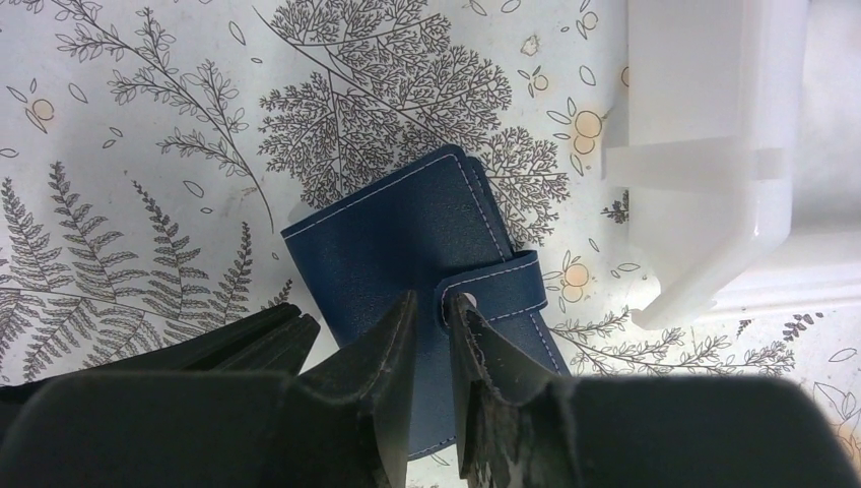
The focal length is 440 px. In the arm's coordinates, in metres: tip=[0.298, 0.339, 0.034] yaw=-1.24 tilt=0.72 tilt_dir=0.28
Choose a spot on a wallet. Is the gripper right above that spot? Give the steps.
Wallet: pixel (410, 236)
Going straight down, the gripper lands at: (431, 297)
Gap right in the picture ≈ -0.007 m
Gap up in the picture ≈ 0.022 m
Picture right, in the arm's axes = (cos(yaw), sin(yaw)) = (cos(-1.24), sin(-1.24)) = (0.325, -0.946)
Picture up, in the arm's axes = (-sin(yaw), cos(yaw)) = (0.946, 0.325)
Move = gap right × picture right + gap up × picture up = -0.007 × (0.325, -0.946) + 0.022 × (0.946, 0.325) = (0.019, 0.014) m
New position = tip + move = (0.298, 0.339) + (0.019, 0.014) = (0.317, 0.353) m
Distance to move = √(0.019² + 0.014²) = 0.024 m
Lined up (within 0.02 m)? 0.024 ≥ 0.02, so no
